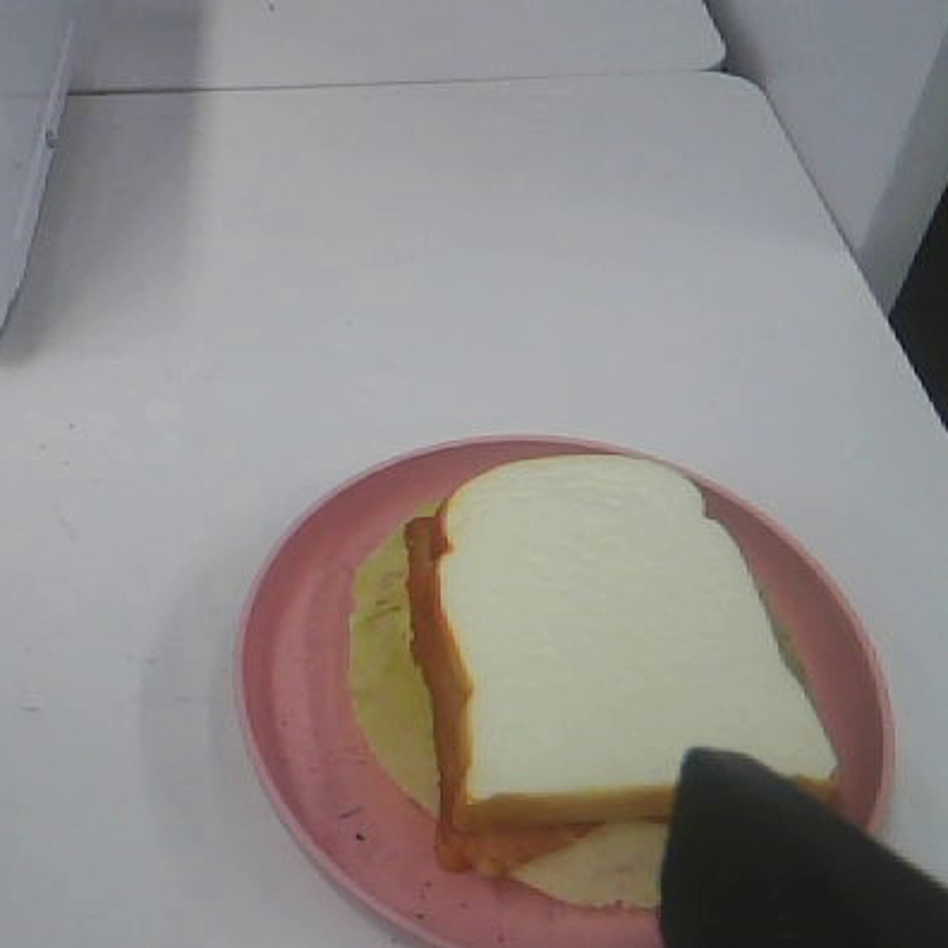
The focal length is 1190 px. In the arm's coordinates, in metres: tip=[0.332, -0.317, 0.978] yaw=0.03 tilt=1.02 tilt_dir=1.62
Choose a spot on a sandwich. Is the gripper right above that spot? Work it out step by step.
Sandwich: at (614, 659)
Going straight down, the gripper lands: below the image
Gap right in the image: about 0.095 m
Gap up in the image: about 0.141 m
Image right, in the arm's axes = (cos(yaw), sin(yaw)) = (cos(0.03), sin(0.03)) = (1.000, 0.030)
Image up, in the arm's axes = (-sin(yaw), cos(yaw)) = (-0.030, 1.000)
Move = gap right * image right + gap up * image up = 0.095 * (1.000, 0.030) + 0.141 * (-0.030, 1.000) = (0.091, 0.144) m
New position = tip + move = (0.332, -0.317) + (0.091, 0.144) = (0.423, -0.173) m
Distance to move = sqrt(0.091^2 + 0.144^2) = 0.170 m
Lined up (within 0.02 m)? 0.170 >= 0.02, so no
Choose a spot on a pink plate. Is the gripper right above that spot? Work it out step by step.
Pink plate: at (310, 719)
Going straight down, the gripper lands: below the image
Gap right in the image: about 0.003 m
Gap up in the image: about 0.147 m
Image right, in the arm's axes = (cos(yaw), sin(yaw)) = (cos(0.03), sin(0.03)) = (1.000, 0.030)
Image up, in the arm's axes = (-sin(yaw), cos(yaw)) = (-0.030, 1.000)
Move = gap right * image right + gap up * image up = 0.003 * (1.000, 0.030) + 0.147 * (-0.030, 1.000) = (-0.001, 0.147) m
New position = tip + move = (0.332, -0.317) + (-0.001, 0.147) = (0.331, -0.170) m
Distance to move = sqrt((-0.001)^2 + 0.147^2) = 0.147 m
Lined up (within 0.02 m)? 0.147 >= 0.02, so no
